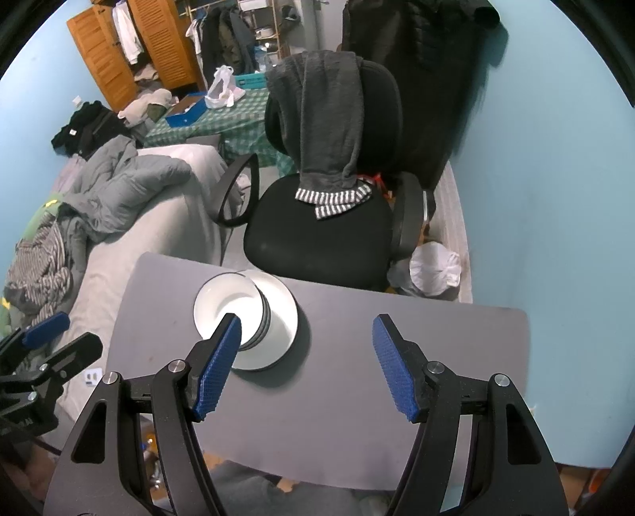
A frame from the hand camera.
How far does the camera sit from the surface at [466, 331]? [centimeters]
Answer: 37 centimeters
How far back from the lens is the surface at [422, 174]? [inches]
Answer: 40 inches
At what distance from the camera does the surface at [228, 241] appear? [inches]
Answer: 51 inches
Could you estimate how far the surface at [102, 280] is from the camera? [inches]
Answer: 30 inches
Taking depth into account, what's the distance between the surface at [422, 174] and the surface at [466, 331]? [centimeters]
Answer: 87 centimeters
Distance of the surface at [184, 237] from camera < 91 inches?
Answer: Yes
